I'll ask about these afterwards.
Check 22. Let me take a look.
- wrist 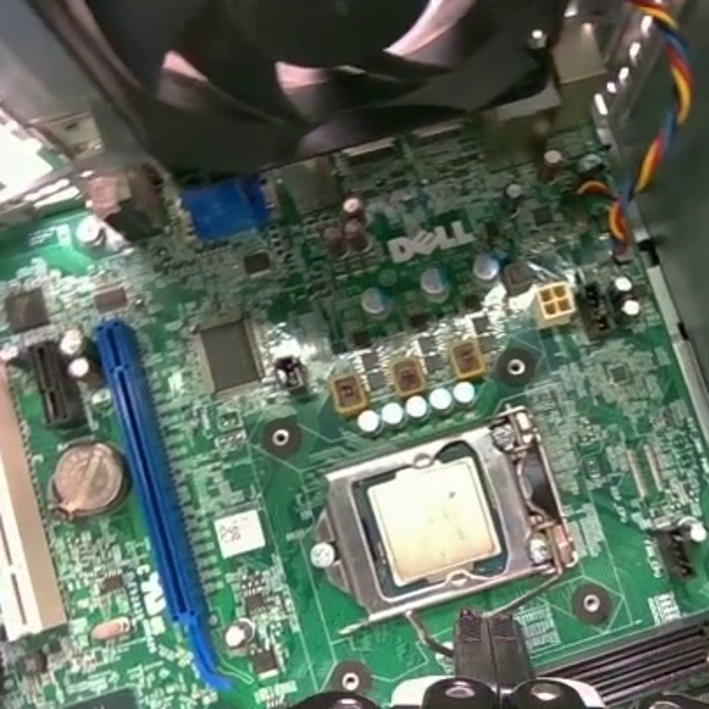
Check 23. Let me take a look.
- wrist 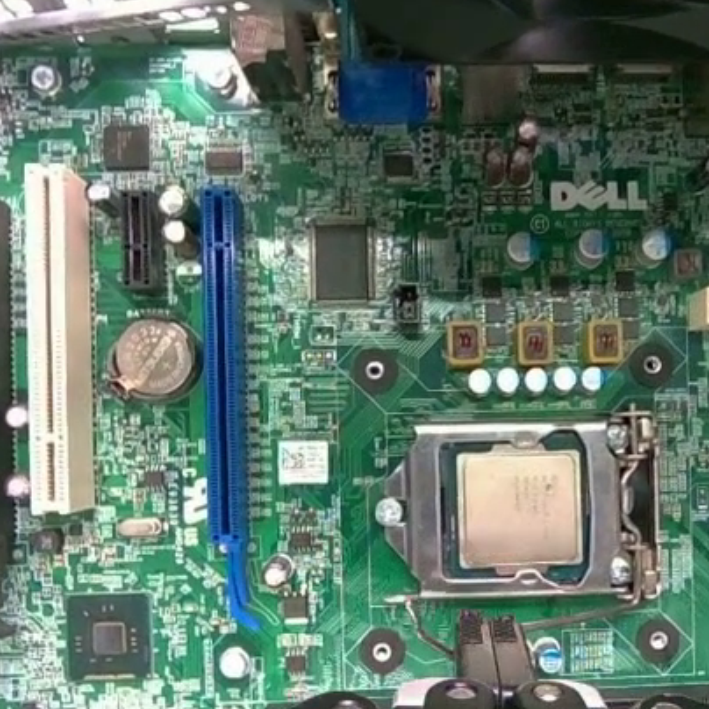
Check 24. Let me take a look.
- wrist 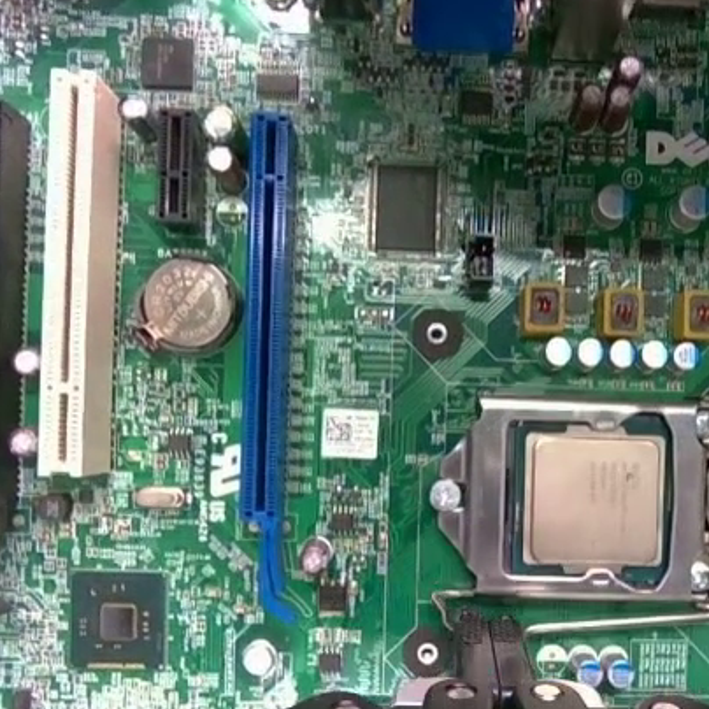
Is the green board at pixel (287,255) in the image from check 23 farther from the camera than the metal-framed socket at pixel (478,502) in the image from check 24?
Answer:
Yes.
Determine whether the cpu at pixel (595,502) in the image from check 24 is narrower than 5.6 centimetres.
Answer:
Yes.
